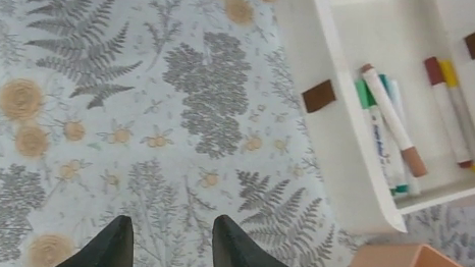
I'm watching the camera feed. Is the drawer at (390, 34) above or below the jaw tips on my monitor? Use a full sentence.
In the shot, the drawer at (390, 34) is above the jaw tips.

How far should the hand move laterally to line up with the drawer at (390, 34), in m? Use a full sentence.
The left-right offset of the drawer at (390, 34) with respect to the end effector is 0.236 m to the right.

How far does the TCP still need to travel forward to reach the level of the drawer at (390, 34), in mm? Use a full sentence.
Along where the gripper points, the separation between its tips and the drawer at (390, 34) is 339 mm.

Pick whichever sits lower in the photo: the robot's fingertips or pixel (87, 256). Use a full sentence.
In the photo, pixel (87, 256) appears lower than the robot's fingertips.

